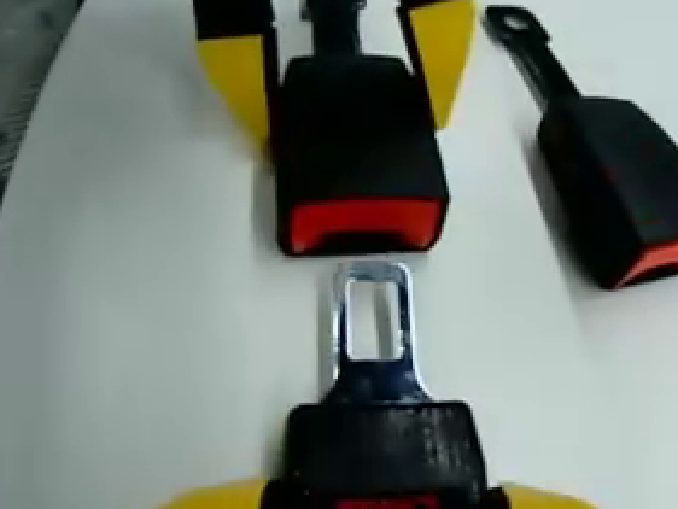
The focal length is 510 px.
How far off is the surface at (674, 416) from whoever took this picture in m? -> 0.140 m
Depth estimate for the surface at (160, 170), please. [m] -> 0.177 m
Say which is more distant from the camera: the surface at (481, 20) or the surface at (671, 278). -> The surface at (481, 20)
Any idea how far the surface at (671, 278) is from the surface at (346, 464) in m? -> 0.141 m
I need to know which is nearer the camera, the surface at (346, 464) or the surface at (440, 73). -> The surface at (346, 464)
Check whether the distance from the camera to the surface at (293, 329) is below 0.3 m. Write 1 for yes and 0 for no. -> 1
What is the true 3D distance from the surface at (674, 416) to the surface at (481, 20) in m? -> 0.200 m
